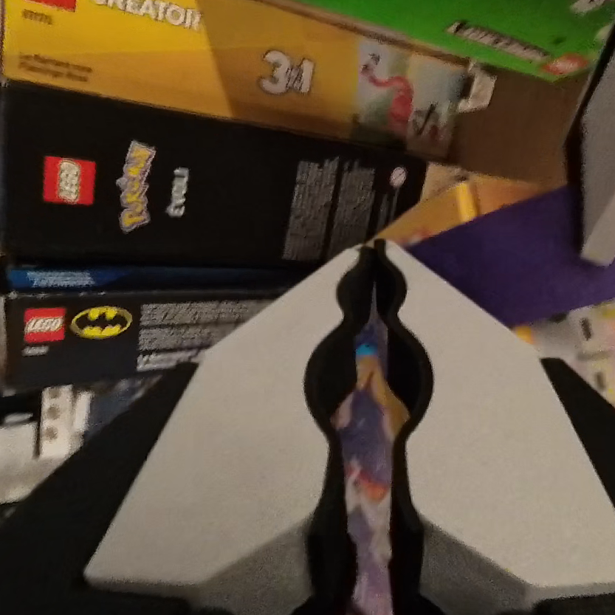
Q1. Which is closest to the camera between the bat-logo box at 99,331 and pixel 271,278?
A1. The bat-logo box at 99,331.

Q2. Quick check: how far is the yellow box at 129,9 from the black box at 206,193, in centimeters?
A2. 8.8 centimeters.

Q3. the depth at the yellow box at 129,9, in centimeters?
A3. 28.0 centimeters.

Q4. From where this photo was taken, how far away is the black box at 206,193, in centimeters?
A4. 31.1 centimeters.

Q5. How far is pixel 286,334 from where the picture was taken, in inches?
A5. 4.1 inches.

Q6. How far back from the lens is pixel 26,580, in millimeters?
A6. 70 millimeters.

